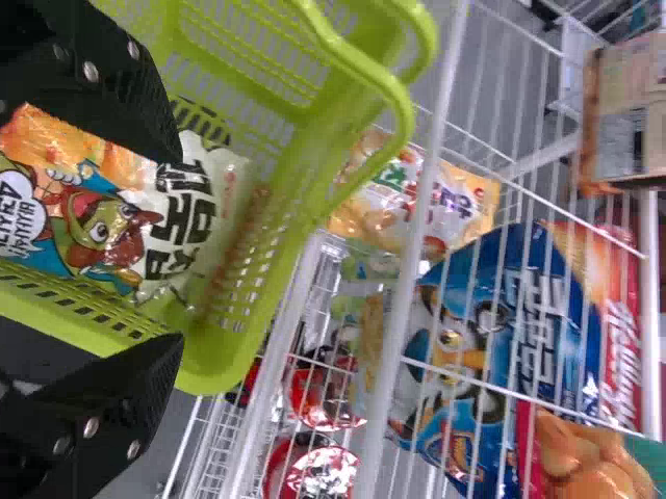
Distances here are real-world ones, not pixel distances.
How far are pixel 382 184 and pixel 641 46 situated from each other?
0.990 ft

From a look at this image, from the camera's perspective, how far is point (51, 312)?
0.834 ft

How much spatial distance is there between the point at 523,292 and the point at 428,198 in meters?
0.163

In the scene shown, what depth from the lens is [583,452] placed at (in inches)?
10.29

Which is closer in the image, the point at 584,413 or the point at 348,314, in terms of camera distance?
the point at 584,413

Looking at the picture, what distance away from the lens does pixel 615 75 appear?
0.370 meters

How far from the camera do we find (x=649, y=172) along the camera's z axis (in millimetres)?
322

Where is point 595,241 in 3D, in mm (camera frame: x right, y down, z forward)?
(238, -5, 375)

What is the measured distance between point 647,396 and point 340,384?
358 millimetres

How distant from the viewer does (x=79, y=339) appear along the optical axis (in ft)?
0.852

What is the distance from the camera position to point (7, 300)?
0.245m

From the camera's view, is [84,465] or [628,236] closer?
[84,465]

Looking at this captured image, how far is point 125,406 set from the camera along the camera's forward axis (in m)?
0.123

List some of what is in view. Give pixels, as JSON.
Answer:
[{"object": "snack bag", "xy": [95, 218]}]

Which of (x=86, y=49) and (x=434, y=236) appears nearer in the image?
(x=86, y=49)

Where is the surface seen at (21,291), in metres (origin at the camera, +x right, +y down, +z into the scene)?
(-0.202, 0.029, 0.259)

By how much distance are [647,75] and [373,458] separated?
37.9cm

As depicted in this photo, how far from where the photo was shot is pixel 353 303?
31.43 inches
